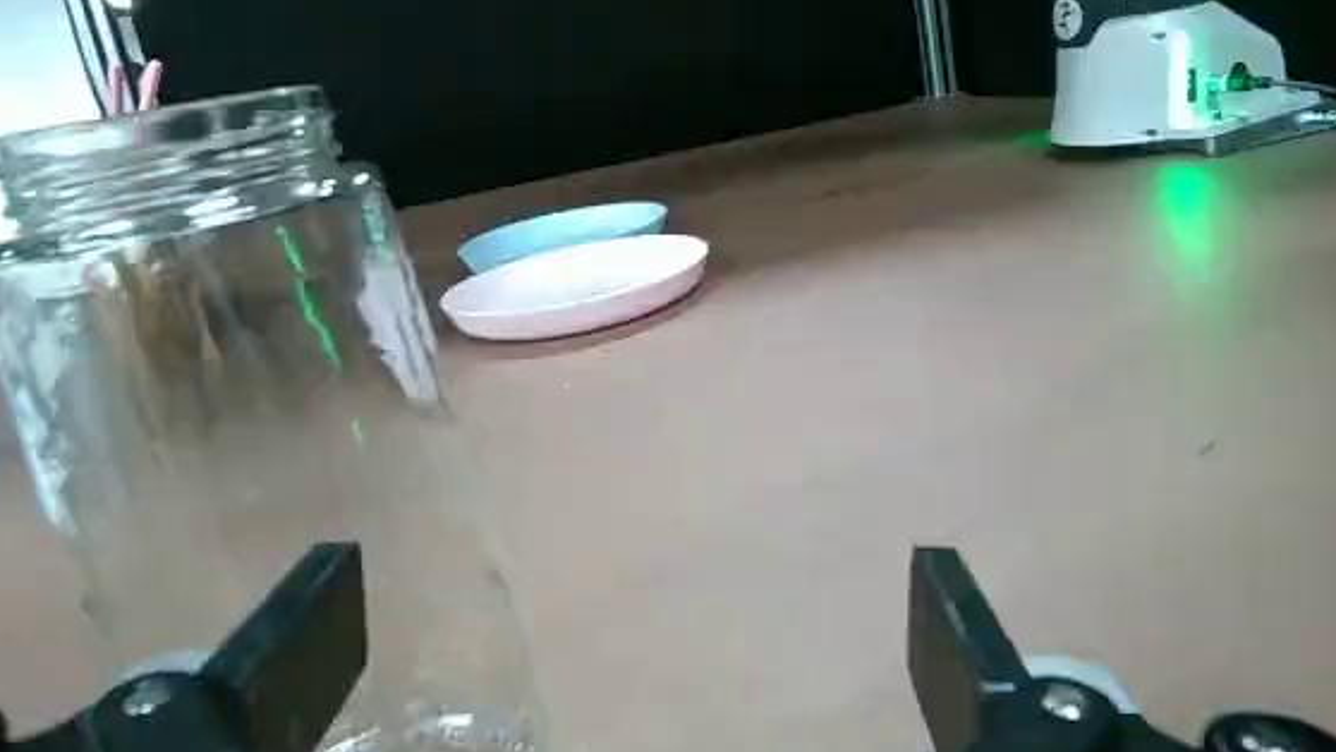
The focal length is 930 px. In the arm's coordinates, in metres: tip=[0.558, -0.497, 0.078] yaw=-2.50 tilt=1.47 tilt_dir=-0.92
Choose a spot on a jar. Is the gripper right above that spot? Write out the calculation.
Jar: at (233, 389)
Spot straight below the gripper: below the picture
Offset right in the picture ≈ -0.060 m
Offset up in the picture ≈ 0.003 m
Picture right, in the arm's axes = (cos(yaw), sin(yaw)) = (cos(-2.50), sin(-2.50)) = (-0.801, -0.598)
Picture up, in the arm's axes = (-sin(yaw), cos(yaw)) = (0.598, -0.801)
Move = offset right × picture right + offset up × picture up = -0.060 × (-0.801, -0.598) + 0.003 × (0.598, -0.801) = (0.050, 0.033) m
Goal = tip + move = (0.558, -0.497) + (0.050, 0.033) = (0.608, -0.464) m
Distance to move = √(0.050² + 0.033²) = 0.060 m
Lined up (within 0.02 m)? 0.060 ≥ 0.02, so no
